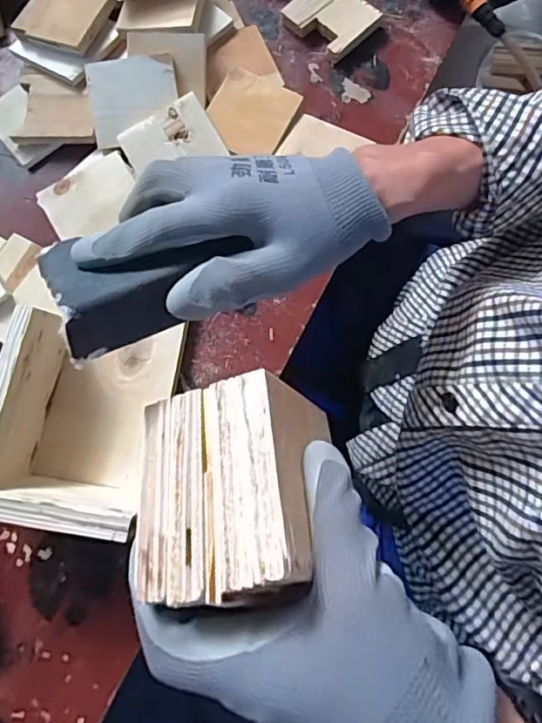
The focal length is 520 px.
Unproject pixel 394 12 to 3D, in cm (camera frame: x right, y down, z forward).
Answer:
(14.9, -41.6, 51.2)

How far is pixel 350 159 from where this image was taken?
292mm

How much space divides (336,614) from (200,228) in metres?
0.184

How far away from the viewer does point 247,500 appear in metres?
0.271

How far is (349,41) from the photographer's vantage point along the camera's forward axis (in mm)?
488

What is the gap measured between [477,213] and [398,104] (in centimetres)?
25.3

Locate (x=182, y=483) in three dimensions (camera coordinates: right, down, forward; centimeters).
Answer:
(-4.2, 4.6, 28.8)

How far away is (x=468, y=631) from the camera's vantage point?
0.432 m

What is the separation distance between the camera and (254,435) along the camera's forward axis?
278mm

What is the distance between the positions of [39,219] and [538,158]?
1.503 ft

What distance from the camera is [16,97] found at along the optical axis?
50.9 centimetres

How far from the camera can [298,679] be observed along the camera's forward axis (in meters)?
0.278

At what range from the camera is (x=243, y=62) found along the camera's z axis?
1.656 feet

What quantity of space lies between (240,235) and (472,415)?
17.9 centimetres

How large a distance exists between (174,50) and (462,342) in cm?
39.7

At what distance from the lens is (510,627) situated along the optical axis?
428 mm

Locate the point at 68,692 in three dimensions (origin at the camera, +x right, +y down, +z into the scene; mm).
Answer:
(-150, 220, 509)

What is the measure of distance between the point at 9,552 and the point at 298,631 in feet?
1.071
